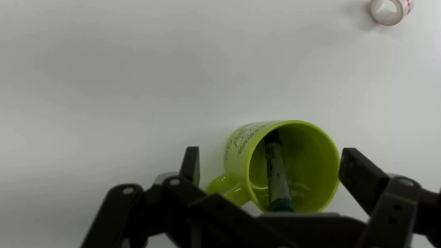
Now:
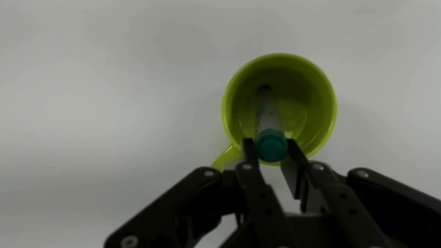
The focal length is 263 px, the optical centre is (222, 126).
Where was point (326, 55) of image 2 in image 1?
[293, 75]
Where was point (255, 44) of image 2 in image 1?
[233, 55]
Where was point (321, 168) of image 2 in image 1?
on the gripper
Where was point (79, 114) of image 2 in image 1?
[19, 100]
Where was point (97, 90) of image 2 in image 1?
[48, 74]
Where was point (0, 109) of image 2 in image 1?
out of view
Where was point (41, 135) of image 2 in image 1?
out of view
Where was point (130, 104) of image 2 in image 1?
[90, 96]
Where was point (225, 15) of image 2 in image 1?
[207, 21]
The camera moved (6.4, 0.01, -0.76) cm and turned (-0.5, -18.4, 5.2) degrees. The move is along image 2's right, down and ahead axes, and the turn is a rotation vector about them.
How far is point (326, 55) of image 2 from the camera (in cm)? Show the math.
Same point in image 1: (293, 75)
Lens distortion: small
Without the rotation = (293, 75) rotated by (0.5, 18.4, -5.2) degrees = (390, 53)
Shift in x = 390 - 326 = 64 px
Pixels from centre = 390 - 222 = 168 px
Depth = (focal length × move right - pixels from centre × move ahead) / shift = (263 × 6.4 - 168 × (-0.76)) / 64 = (1683.2 - (-127.68)) / 64 = 1810.88 / 64 = 28.3 cm
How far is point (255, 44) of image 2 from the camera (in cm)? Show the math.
Same point in image 1: (233, 55)
Lens distortion: small
Without the rotation = (233, 55) rotated by (0.5, 18.4, -5.2) degrees = (315, 43)
Shift in x = 315 - 255 = 60 px
Pixels from centre = 315 - 222 = 93 px
Depth = (focal length × move right - pixels from centre × move ahead) / shift = (263 × 6.4 - 93 × (-0.76)) / 60 = (1683.2 - (-70.68)) / 60 = 1753.88 / 60 = 29.2 cm
